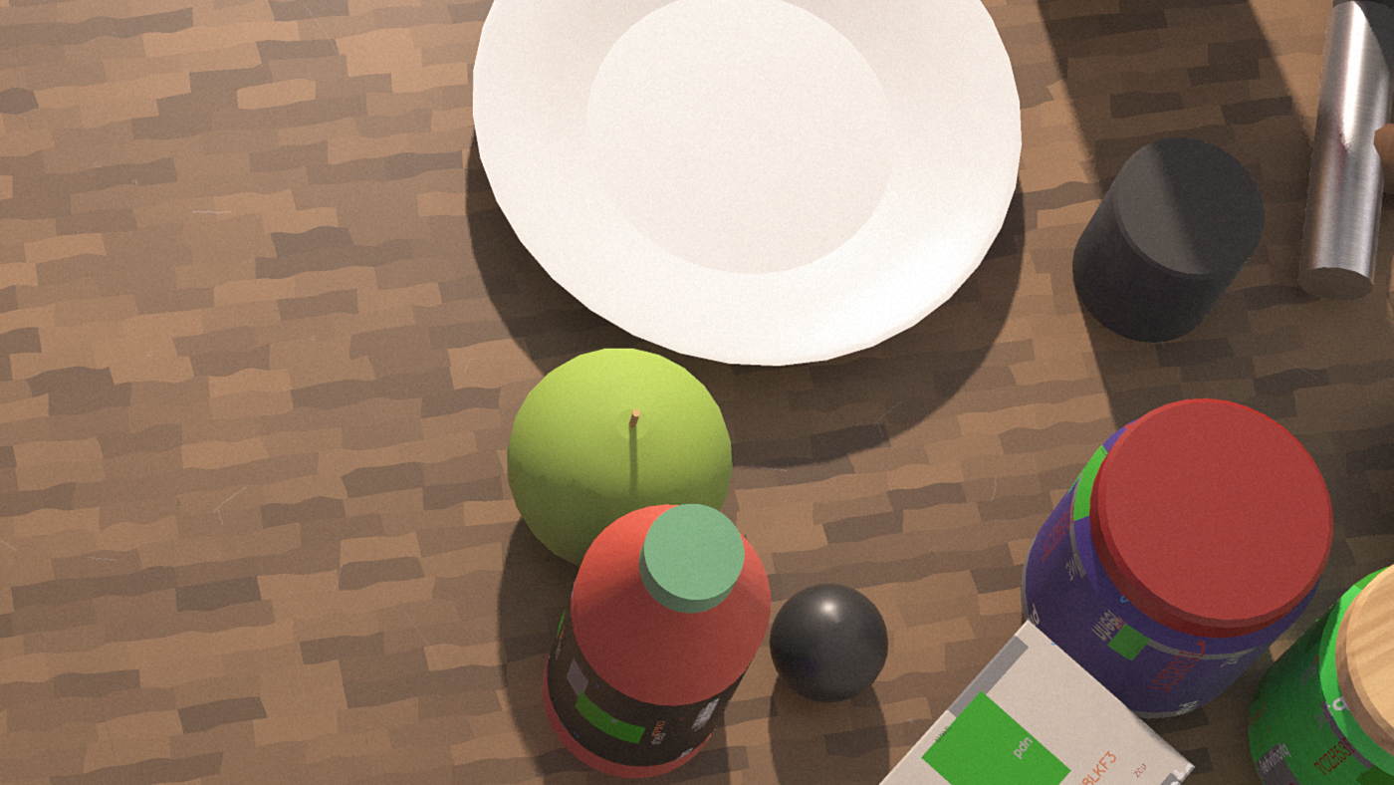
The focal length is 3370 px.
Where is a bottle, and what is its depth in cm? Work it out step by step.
Location: (655, 639)
Edge pixels: (566, 603), (744, 674)
Size in pixels = sqrt((744 - 566)^2 + (674 - 603)^2) = 192 px
Real size ≈ 5.9 cm
Depth = focal length * real size / size in pixels = 3370 * 5.9 / 192 = 103.6 cm
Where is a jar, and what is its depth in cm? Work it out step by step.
Location: (1180, 554)
Edge pixels: (1084, 669), (1285, 429)
Size in pixels = sqrt((1285 - 1084)^2 + (669 - 429)^2) = 313 px
Real size ≈ 10.6 cm
Depth = focal length * real size / size in pixels = 3370 * 10.6 / 313 = 114.1 cm
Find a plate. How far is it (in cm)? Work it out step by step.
Location: (751, 162)
Edge pixels: (490, 182), (1015, 182)
Size in pixels = 1015 - 490 = 525 px
Real size ≈ 18.7 cm
Depth = focal length * real size / size in pixels = 3370 * 18.7 / 525 = 120.0 cm
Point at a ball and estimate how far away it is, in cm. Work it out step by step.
Location: (828, 643)
Edge pixels: (787, 601), (870, 685)
Size in pixels = sqrt((870 - 787)^2 + (685 - 601)^2) = 118 px
Real size ≈ 3.9 cm
Depth = focal length * real size / size in pixels = 3370 * 3.9 / 118 = 111.4 cm
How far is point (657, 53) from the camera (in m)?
1.218
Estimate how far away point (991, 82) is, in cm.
121.5
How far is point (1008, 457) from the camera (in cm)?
118.5
